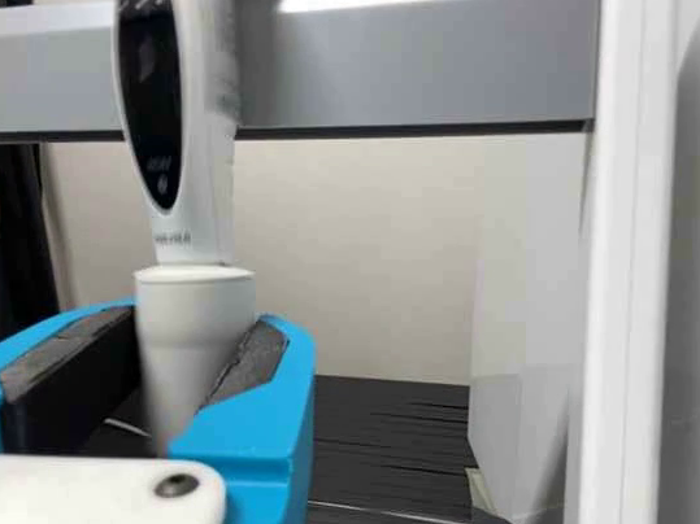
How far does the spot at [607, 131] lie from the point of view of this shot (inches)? It's 6.6 inches away.
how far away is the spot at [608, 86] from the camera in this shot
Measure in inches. Looks like 6.6 inches.
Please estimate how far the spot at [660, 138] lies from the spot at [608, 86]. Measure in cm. Estimated: 2.1 centimeters.
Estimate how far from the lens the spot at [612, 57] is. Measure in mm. 167 millimeters.
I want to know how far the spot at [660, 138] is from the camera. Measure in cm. Looks like 16.1 centimeters.
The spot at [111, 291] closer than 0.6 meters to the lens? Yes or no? No
